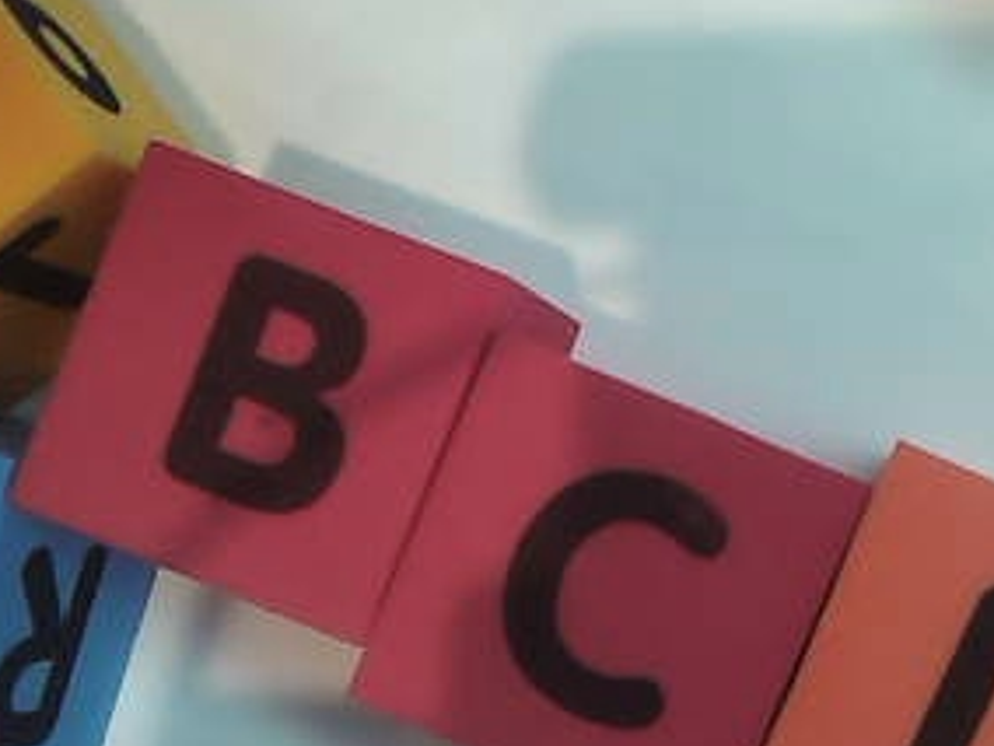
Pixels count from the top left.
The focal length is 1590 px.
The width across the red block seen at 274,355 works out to 1.9 in.
